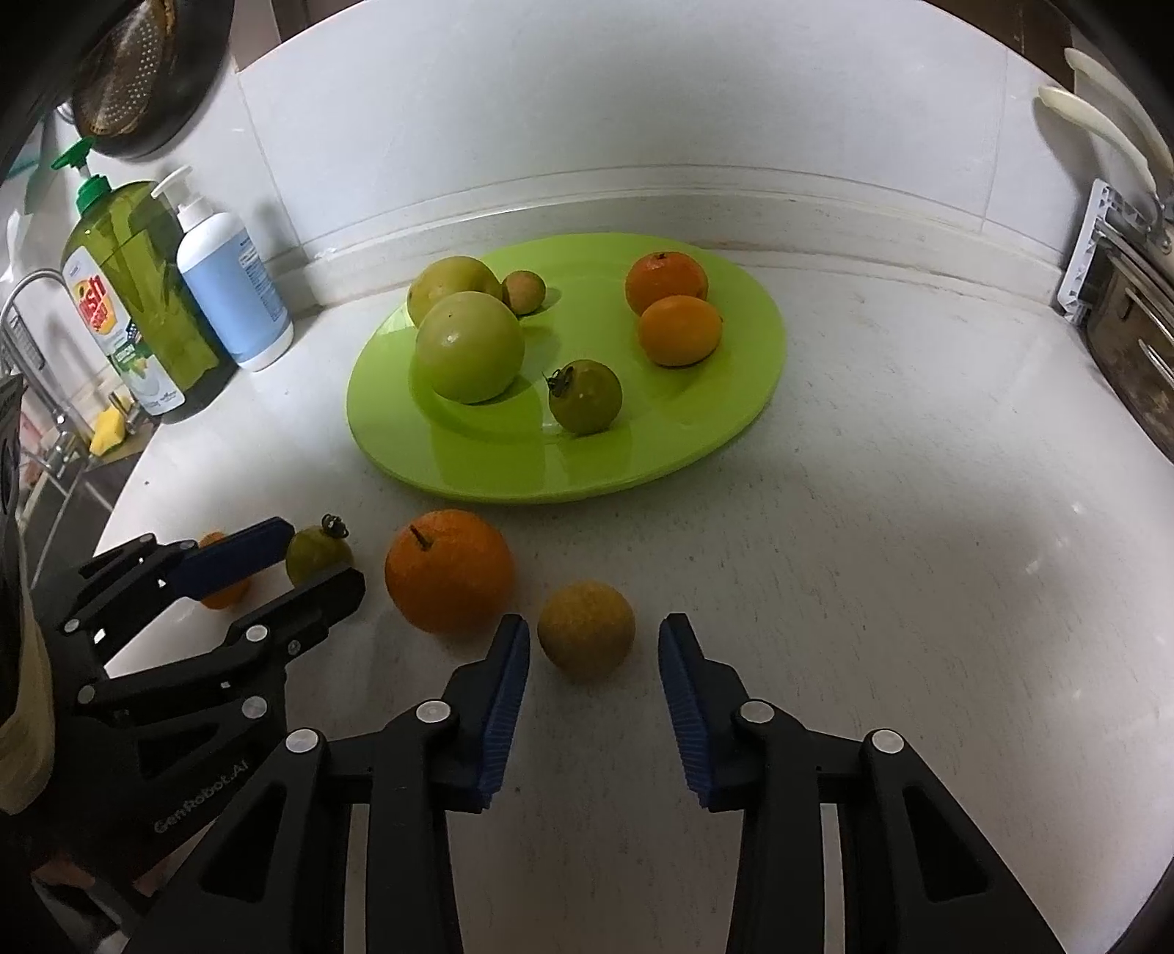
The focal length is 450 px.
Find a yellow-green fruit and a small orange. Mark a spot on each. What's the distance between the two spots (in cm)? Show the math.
Yellow-green fruit: at (588, 621), depth ≈ 12.1 cm
Small orange: at (450, 564), depth ≈ 12.3 cm
Difference in the image plane ≈ 4.2 cm
Depth difference = 12.3 − 12.1 = 0.2 cm
Total distance = √(difference in the image plane² + depth difference²) = √(4.2² + 0.2²) = 4.2 cm
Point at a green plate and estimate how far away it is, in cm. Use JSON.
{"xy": [503, 448], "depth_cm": 17.5}
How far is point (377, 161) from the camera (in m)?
0.233
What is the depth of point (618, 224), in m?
0.275
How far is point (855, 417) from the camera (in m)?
0.181
